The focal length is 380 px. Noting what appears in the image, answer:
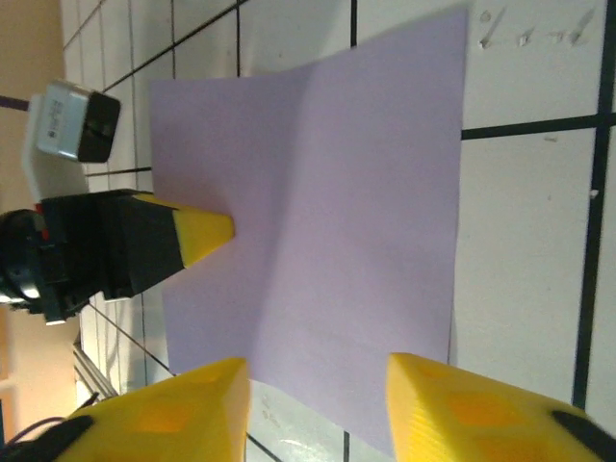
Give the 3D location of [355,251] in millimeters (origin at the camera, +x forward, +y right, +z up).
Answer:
(190, 24, -8)

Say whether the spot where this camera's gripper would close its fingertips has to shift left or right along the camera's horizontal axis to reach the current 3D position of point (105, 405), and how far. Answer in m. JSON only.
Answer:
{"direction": "left", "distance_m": 0.039}

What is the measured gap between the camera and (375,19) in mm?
171

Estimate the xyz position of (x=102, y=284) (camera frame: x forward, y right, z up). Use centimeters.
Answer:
(22.7, -12.4, -3.0)

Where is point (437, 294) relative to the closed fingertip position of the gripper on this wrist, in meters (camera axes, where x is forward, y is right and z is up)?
(0.066, 0.052, 0.010)

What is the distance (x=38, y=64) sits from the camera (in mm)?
632

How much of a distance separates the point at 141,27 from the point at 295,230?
29.0 centimetres

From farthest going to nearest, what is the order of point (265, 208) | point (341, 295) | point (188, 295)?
point (188, 295), point (265, 208), point (341, 295)

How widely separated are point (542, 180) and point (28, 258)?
0.238 meters

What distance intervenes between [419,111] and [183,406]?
0.141m

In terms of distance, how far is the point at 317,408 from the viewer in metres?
0.220

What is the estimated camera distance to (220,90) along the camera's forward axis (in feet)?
0.886

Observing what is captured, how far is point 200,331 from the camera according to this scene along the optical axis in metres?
0.322

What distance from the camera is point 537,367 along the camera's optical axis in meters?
0.133

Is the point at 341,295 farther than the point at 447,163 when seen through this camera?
Yes

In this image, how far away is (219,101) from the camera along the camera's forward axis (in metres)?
0.272

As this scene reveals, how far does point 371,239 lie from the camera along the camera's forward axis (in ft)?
0.599

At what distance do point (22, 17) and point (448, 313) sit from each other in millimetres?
797

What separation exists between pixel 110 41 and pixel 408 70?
417 millimetres

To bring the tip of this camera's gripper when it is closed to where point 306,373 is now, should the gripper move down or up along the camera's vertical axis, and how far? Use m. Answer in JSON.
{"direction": "down", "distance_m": 0.048}

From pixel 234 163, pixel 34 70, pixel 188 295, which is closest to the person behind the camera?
pixel 234 163

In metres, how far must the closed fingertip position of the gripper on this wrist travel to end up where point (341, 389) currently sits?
0.123

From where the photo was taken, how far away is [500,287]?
140mm

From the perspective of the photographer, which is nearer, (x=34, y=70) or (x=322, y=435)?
(x=322, y=435)

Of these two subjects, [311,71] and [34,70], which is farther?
[34,70]

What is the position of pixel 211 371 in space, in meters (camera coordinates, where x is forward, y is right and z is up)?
(0.083, -0.021, -0.030)

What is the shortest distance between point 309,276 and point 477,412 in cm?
14.9
